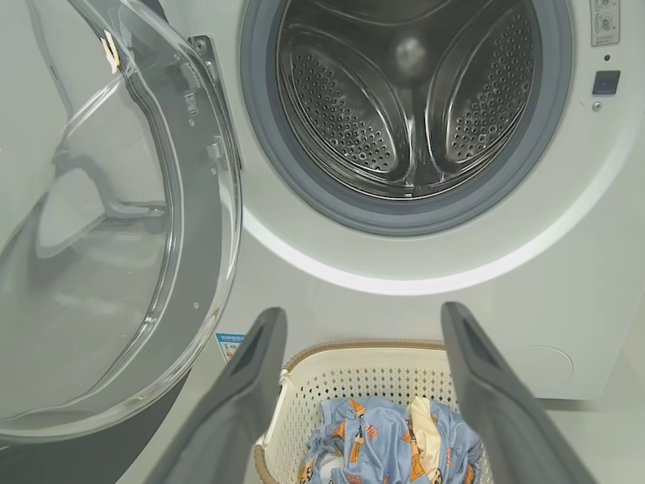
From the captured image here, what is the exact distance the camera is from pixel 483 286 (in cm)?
48.7

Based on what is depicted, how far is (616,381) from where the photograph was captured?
0.603m

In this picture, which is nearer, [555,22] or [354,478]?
[555,22]

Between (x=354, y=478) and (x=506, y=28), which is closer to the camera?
(x=506, y=28)

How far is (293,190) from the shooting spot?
0.492m

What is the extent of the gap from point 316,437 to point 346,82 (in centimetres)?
46.4

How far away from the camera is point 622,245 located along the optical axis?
42.3cm

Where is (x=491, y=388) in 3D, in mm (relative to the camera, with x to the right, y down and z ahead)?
(34, 30, 80)

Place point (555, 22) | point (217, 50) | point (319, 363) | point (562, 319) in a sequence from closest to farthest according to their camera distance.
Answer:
point (555, 22) < point (217, 50) < point (562, 319) < point (319, 363)

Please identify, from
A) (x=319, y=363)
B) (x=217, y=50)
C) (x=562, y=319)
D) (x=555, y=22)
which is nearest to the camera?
(x=555, y=22)

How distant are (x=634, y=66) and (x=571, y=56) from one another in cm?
5.6

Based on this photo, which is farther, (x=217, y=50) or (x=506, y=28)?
(x=217, y=50)

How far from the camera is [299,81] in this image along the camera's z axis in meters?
0.448

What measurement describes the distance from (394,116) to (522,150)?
14.7 cm

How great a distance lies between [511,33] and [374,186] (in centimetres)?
21.9

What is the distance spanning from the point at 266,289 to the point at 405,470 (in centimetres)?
28.2

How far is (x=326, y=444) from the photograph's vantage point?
0.528m

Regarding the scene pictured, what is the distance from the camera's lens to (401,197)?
19.50 inches

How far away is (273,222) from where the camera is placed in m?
0.522

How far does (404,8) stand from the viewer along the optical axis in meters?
0.398

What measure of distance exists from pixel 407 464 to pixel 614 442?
0.306m

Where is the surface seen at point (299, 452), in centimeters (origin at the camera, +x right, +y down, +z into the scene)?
(-3.0, 27.8, 53.8)

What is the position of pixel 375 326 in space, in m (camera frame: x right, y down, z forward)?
(0.074, 0.117, 0.557)
